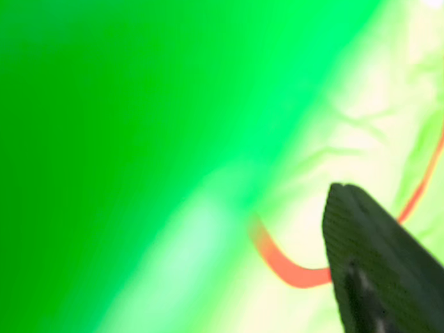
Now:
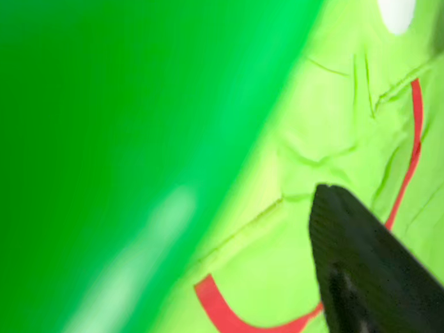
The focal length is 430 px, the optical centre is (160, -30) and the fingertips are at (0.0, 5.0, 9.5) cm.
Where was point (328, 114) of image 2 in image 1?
[368, 77]
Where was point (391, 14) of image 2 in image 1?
out of view
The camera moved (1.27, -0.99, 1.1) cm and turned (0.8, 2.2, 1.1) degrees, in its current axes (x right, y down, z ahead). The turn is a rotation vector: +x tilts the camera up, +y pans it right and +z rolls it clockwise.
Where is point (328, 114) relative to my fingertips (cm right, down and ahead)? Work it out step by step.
Same point in image 1: (368, 77)
Lens distortion: small
With the camera's turn undone = (368, 77) rotated by (-0.8, -2.2, -1.1) degrees = (351, 78)
Parallax in y = 78 - 114 = -36 px
Pixels from centre = 78 - (-30) = 108 px
Depth = (focal length × move down - pixels from centre × move ahead) / parallax = (430 × (-0.99) - 108 × 1.1) / (-36) = (-425.7 - 118.8) / (-36) = -544.5 / (-36) = 15.1 cm
Right of the camera ≈ 5.9 cm
Down from the camera ≈ 4.7 cm
Offset = (right, down, depth) - fingertips = (5.9, 4.7, 15.1) - (0.0, 5.0, 9.5) = (5.9, -0.3, 5.6) cm
Between the fingers? no
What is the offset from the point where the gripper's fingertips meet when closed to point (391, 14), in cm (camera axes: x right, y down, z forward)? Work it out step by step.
Same point in image 1: out of view, so can't triangulate
Estimated depth ≈ 17.4 cm
Right of the camera = (x - centre x) × depth / focal length = (391 - 160) × 17.4 / 430 = 9.3 cm
Down from the camera = (y - centre y) × depth / focal length = (14 - (-30)) × 17.4 / 430 = 1.8 cm
Offset = (right, down, depth) - fingertips = (9.3, 1.8, 17.4) - (0.0, 5.0, 9.5) = (9.3, -3.2, 7.9) cm
Between the fingers? no
